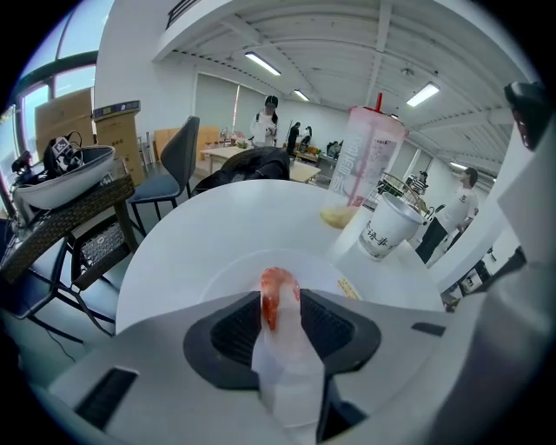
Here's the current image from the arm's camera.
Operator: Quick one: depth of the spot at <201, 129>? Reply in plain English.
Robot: The depth of the spot at <201, 129> is 279.7 cm.
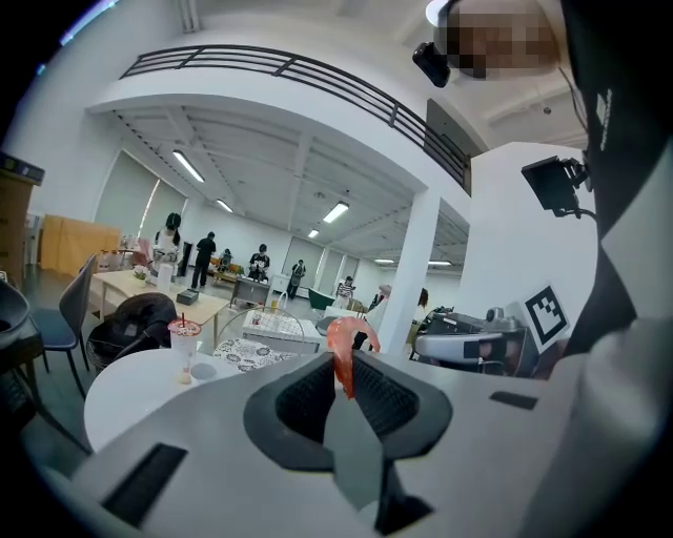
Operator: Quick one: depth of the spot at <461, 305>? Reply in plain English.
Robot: The depth of the spot at <461, 305> is 177.0 cm.
